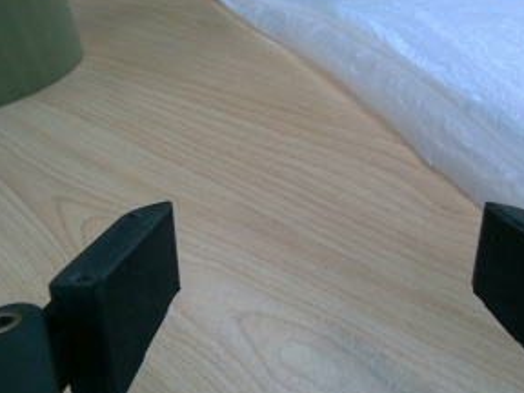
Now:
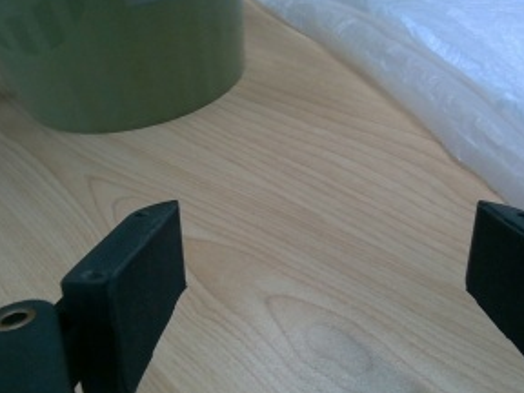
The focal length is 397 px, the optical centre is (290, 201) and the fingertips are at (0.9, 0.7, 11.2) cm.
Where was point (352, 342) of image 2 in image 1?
[325, 359]
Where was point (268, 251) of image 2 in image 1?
[240, 267]
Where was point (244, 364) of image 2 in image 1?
[216, 387]
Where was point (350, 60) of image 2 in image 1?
[321, 67]
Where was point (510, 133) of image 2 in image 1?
[478, 135]
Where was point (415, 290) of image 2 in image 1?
[388, 300]
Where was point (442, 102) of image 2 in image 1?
[411, 106]
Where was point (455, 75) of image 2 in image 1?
[423, 78]
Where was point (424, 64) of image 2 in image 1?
[393, 68]
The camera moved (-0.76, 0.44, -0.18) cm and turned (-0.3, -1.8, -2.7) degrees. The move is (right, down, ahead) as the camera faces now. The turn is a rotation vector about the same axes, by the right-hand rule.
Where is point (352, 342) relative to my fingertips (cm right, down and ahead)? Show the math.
Same point in image 1: (325, 359)
Lens distortion: small
Without the rotation = (325, 359) rotated by (0.3, 1.8, 2.7) degrees = (330, 359)
Parallax in x = 330 − 352 = -22 px
Pixels from centre = 330 − 290 = 40 px
Depth = (focal length × move right − pixels from centre × move ahead) / parallax = (397 × (-0.76) − 40 × (-0.18)) / (-22) = (-301.72 − (-7.2)) / (-22) = -294.52 / (-22) = 13.4 cm
Right of the camera = (x − centre x) × depth / focal length = (352 − 290) × 13.4 / 397 = 2.1 cm
Down from the camera = (y − centre y) × depth / focal length = (342 − 201) × 13.4 / 397 = 4.8 cm
From the fingertips = (right, down, depth) − fingertips = (2.1, 4.8, 13.4) − (0.9, 0.7, 11.2) = (1.2, 4.1, 2.2) cm
Between the fingers? no
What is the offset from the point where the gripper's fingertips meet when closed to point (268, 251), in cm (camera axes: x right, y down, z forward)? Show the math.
Same point in image 1: (240, 267)
Lens distortion: small
Without the rotation = (240, 267) rotated by (0.3, 1.8, 2.7) degrees = (250, 263)
Parallax in x = 250 − 268 = -18 px
Pixels from centre = 250 − 290 = -40 px
Depth = (focal length × move right − pixels from centre × move ahead) / parallax = (397 × (-0.76) − (-40) × (-0.18)) / (-18) = (-301.72 − 7.2) / (-18) = -308.92 / (-18) = 17.2 cm
Right of the camera = (x − centre x) × depth / focal length = (268 − 290) × 17.2 / 397 = -1.0 cm
Down from the camera = (y − centre y) × depth / focal length = (251 − 201) × 17.2 / 397 = 2.2 cm
From the fingertips = (right, down, depth) − fingertips = (-1.0, 2.2, 17.2) − (0.9, 0.7, 11.2) = (-1.9, 1.5, 6.0) cm
Between the fingers? no
